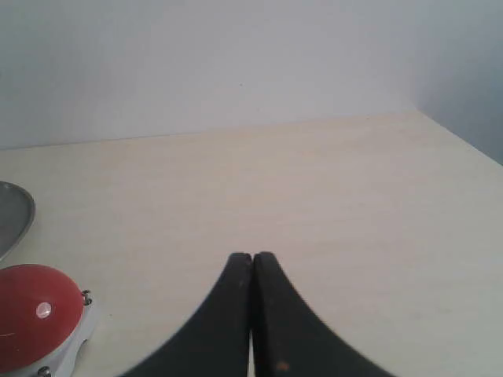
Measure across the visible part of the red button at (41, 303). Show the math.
Real span ≈ 7.0 cm
Opposite edges: (41, 265), (41, 357)
Span in pixels = 357 - 265 = 92 px
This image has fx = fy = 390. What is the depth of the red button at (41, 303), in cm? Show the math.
Distance = focal length × real span / span in pixels = 390 × 7.0 / 92 = 29.7 cm
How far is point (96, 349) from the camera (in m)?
0.32
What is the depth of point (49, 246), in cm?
43.6
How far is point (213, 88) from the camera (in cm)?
65.3
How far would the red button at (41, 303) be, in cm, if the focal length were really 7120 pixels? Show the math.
Distance = focal length × real span / span in pixels = 7120 × 7.0 / 92 = 541.7 cm
